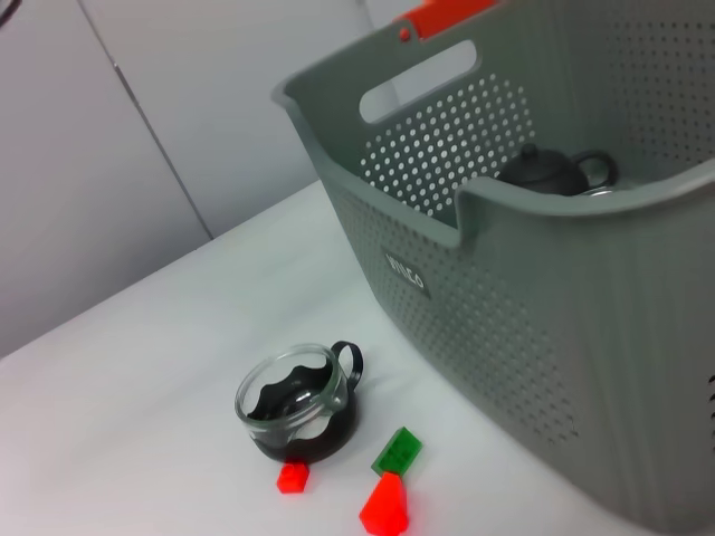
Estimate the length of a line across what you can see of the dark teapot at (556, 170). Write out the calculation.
True size ≈ 9.4 cm
Edge pixels: (504, 165), (616, 176)
Size in pixels = √((616 - 504)² + (176 - 165)²) = 113 px
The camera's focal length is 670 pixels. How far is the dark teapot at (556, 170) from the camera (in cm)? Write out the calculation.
Distance = focal length · true size / size in pixels = 670 · 9.4 / 113 = 55.7 cm
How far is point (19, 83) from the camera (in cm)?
74.2
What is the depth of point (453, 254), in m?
0.317
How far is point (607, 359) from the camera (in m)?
0.258
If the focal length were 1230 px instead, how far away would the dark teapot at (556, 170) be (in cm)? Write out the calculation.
Distance = focal length · true size / size in pixels = 1230 · 9.4 / 113 = 102.3 cm
